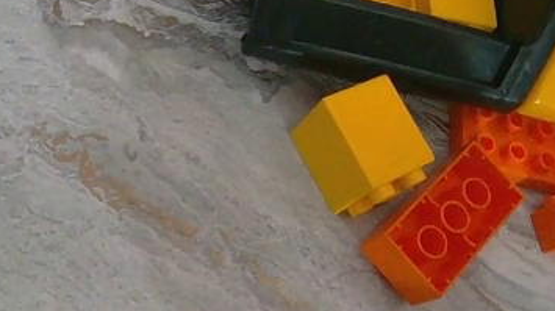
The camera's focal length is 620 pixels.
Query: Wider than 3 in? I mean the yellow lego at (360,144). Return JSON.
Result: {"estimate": false}
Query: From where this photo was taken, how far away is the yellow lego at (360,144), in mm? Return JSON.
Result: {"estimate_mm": 224}
